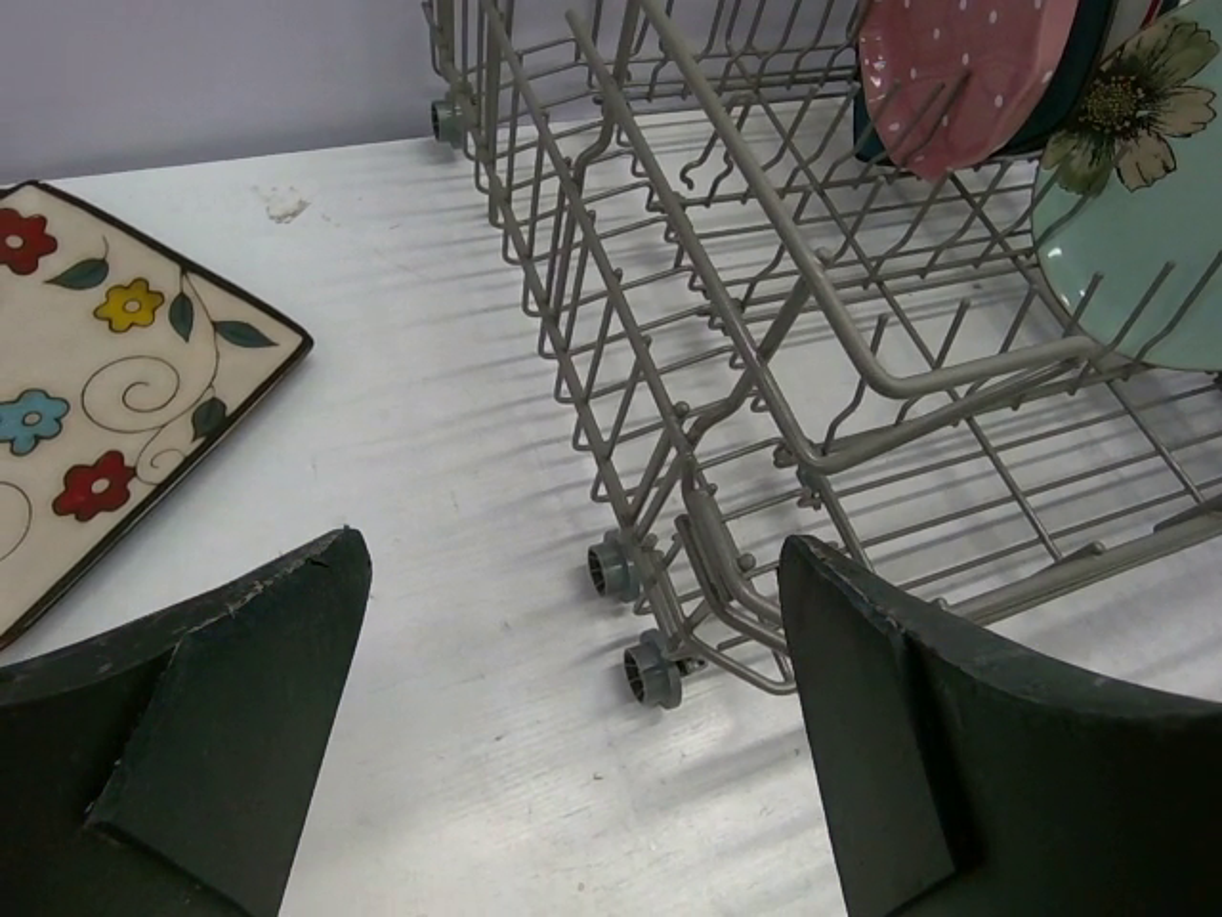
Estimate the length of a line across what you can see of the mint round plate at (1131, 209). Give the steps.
Actual span: about 17.8 cm
Opposite edges: (1127, 42), (1127, 356)
Apparent span = 356 - 42 = 314 px
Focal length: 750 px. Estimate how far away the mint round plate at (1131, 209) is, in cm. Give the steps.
Distance from the camera = focal length * actual span / apparent span = 750 * 17.8 / 314 = 42.5 cm
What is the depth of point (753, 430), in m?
0.428
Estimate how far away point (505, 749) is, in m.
0.332
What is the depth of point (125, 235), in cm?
42.4
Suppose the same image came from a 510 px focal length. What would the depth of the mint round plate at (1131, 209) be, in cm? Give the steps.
Distance from the camera = focal length * actual span / apparent span = 510 * 17.8 / 314 = 28.9 cm
